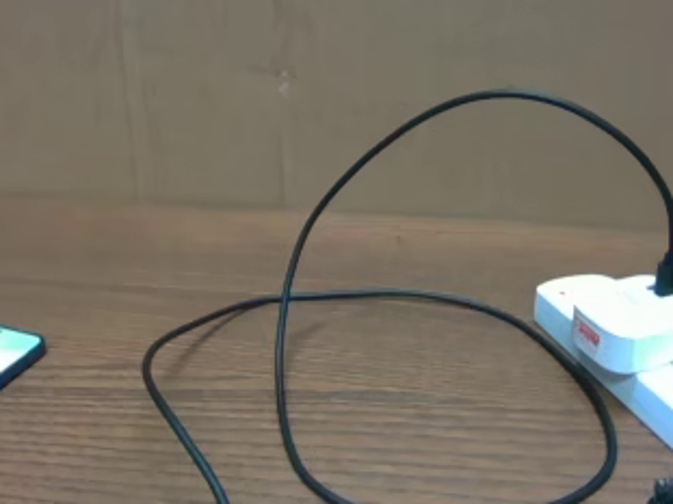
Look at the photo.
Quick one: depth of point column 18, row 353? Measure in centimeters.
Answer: 43 cm.
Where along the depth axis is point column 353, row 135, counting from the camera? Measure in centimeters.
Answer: 62 cm.
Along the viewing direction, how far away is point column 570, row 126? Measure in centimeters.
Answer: 58 cm.
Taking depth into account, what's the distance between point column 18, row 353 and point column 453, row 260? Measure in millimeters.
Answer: 320 mm.
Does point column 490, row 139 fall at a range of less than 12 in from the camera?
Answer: No.
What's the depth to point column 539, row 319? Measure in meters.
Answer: 0.46 m.
